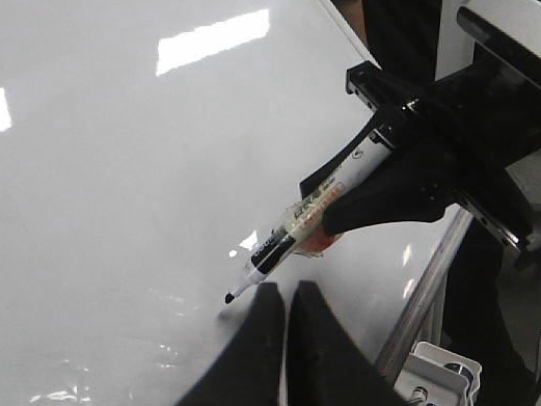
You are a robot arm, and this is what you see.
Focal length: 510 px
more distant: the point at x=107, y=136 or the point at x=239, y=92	point at x=239, y=92
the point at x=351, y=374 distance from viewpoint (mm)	78
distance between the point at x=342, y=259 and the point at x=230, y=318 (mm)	135
